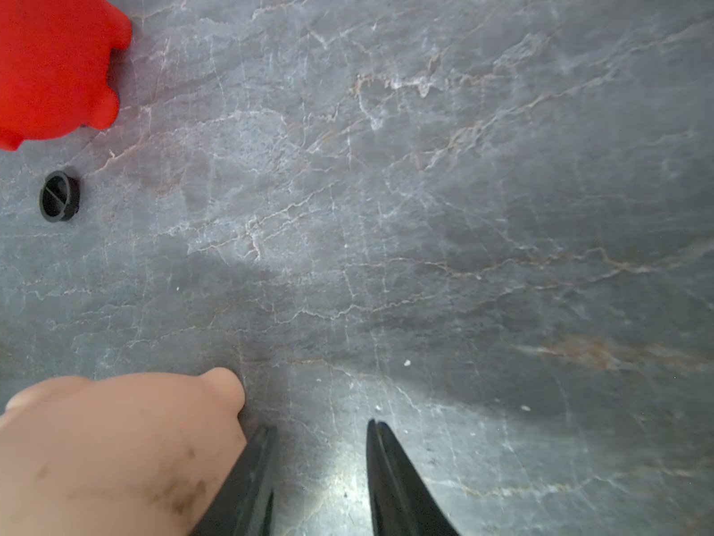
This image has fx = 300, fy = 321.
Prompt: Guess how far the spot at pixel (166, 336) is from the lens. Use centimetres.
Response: 17.0

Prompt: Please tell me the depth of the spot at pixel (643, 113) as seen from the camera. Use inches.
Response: 4.9

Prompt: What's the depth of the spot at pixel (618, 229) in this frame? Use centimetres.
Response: 12.5

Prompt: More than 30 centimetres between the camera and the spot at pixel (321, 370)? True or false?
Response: False

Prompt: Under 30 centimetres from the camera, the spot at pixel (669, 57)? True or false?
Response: True

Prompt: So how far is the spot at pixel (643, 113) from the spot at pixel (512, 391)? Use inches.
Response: 4.3

